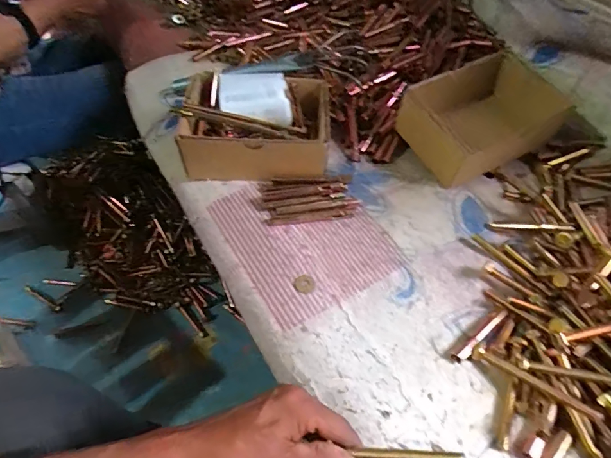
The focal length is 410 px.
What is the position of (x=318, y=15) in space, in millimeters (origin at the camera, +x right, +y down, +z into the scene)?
(23, -393, 750)

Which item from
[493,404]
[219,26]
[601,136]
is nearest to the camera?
[493,404]

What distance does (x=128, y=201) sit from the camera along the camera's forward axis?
102.6cm

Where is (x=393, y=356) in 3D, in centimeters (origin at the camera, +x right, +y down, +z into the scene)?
(8.5, 12.4, 39.8)

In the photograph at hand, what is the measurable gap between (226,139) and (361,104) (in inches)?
9.27

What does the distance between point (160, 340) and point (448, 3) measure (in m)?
0.886

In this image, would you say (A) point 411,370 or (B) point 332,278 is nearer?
(A) point 411,370

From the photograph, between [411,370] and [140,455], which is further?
[411,370]

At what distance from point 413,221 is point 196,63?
462 mm

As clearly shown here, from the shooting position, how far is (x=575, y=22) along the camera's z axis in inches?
23.18

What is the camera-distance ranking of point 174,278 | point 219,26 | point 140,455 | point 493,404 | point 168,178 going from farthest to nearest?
point 174,278 > point 219,26 > point 168,178 > point 493,404 > point 140,455

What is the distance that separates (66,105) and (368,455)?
3.171 feet

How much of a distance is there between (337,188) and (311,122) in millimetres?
130

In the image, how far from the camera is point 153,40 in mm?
853

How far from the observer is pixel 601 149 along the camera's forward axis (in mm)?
615

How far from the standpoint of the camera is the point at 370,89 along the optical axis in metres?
0.626

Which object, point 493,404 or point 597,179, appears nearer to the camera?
point 493,404

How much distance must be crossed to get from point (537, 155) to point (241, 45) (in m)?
0.509

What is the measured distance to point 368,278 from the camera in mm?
457

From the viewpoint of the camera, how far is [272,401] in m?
0.289

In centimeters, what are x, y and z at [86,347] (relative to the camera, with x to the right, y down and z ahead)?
(-48.1, 26.2, 89.8)

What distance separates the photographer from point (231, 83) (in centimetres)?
53.4

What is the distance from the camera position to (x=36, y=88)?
847 millimetres
